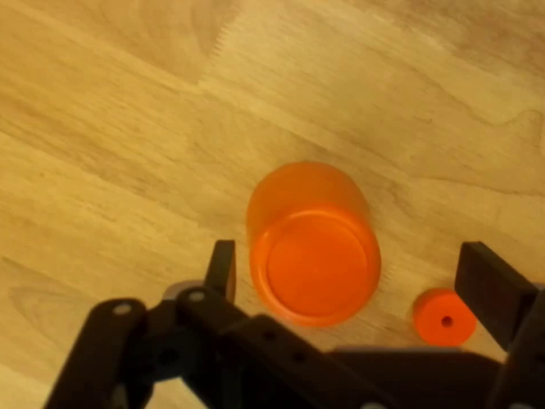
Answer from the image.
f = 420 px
(1) If you measured from the camera, would the orange tapered cup at (315, 264) or the surface at (231, 381) be closer?
Solution: the surface at (231, 381)
(2) If you measured from the camera, would the surface at (151, 328) or the surface at (383, 251) be closer?
Solution: the surface at (151, 328)
(3) If you measured from the camera, would the surface at (343, 270) or the surface at (502, 68) be closer?
Solution: the surface at (343, 270)
(4) If you measured from the camera, would the surface at (76, 66) or the surface at (53, 366) be closer?
Solution: the surface at (76, 66)
(5) Kindly provide the distance between the orange tapered cup at (315, 264) and the surface at (383, 251). Answer in cm.
Solution: ~10 cm
(6) Please compute the straight-line distance between the surface at (343, 270) and the surface at (502, 68). Answer in cm.
Solution: ~16 cm
